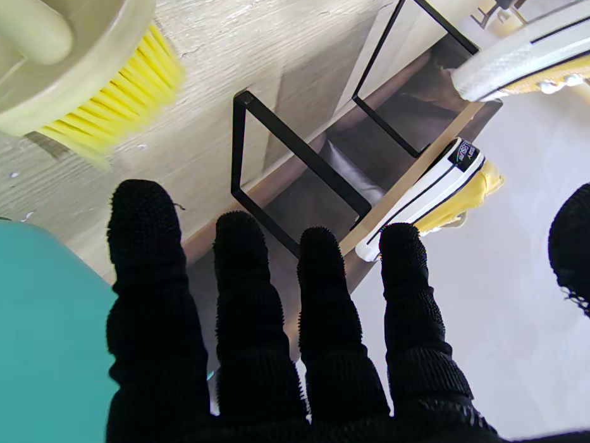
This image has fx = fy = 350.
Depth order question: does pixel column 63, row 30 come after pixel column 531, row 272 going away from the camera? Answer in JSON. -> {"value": false}
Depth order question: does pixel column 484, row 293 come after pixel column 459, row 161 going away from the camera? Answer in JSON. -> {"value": true}
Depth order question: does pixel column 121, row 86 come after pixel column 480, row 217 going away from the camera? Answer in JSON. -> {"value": false}
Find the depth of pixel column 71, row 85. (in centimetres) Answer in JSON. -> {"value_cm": 14}
